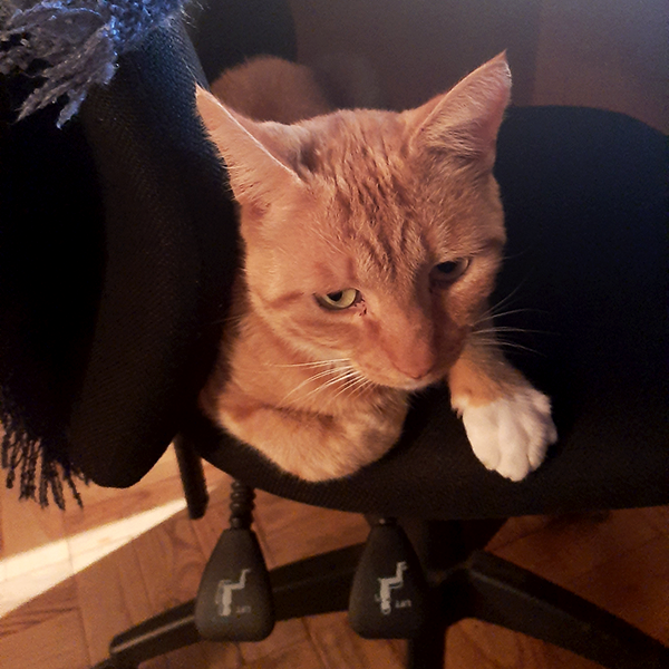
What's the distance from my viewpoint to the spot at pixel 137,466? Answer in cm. 36.9 centimeters
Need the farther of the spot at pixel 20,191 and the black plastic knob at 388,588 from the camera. the black plastic knob at 388,588
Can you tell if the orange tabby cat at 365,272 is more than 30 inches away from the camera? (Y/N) N
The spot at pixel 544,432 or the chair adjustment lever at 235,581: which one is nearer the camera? the spot at pixel 544,432
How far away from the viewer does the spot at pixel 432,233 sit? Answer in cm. 38.1 centimeters
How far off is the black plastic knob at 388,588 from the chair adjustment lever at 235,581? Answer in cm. 9.1 centimeters
